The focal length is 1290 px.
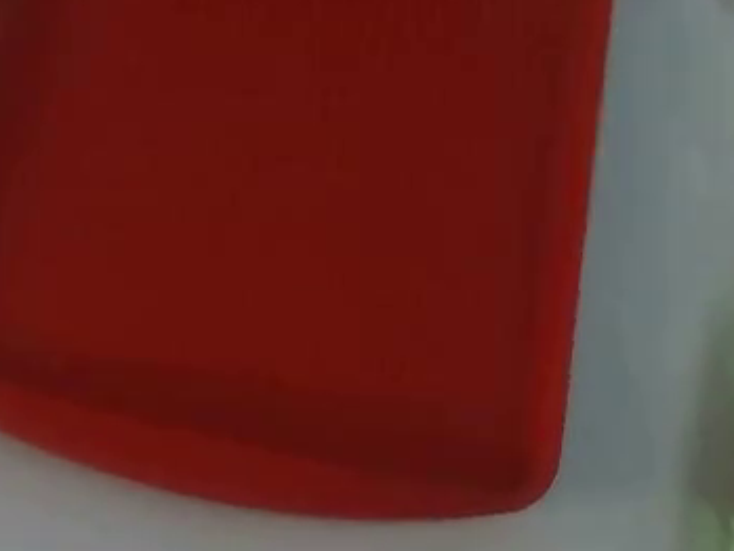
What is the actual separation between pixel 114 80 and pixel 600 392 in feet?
0.743

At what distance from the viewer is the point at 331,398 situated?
47.5 cm

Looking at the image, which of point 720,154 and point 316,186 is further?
point 720,154

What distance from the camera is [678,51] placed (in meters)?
0.590

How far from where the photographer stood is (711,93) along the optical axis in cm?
58.4

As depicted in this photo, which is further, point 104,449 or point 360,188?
point 360,188

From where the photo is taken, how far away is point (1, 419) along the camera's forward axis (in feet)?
1.399

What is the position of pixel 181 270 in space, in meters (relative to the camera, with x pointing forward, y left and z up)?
(0.485, 0.070, 0.002)

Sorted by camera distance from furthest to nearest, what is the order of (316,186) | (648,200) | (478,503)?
(648,200) > (316,186) > (478,503)

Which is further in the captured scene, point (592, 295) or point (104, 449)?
point (592, 295)

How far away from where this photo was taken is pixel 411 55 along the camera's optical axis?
1.819 ft

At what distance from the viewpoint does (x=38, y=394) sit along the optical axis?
0.434 metres

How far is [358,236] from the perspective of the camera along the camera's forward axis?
510 millimetres

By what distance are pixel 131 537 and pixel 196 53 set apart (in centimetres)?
20.4

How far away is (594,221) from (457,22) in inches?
4.14

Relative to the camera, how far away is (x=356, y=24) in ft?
1.824

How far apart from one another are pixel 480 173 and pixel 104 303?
16.4 cm

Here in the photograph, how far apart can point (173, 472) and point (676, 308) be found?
0.220 metres

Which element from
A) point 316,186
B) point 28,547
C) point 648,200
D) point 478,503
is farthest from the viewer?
point 648,200

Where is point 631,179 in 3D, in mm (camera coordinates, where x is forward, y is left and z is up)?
(554, -109, 39)

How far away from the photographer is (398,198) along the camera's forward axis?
522 millimetres

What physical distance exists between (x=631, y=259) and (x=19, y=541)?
0.877ft

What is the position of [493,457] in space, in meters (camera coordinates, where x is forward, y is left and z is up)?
(0.476, -0.047, -0.067)
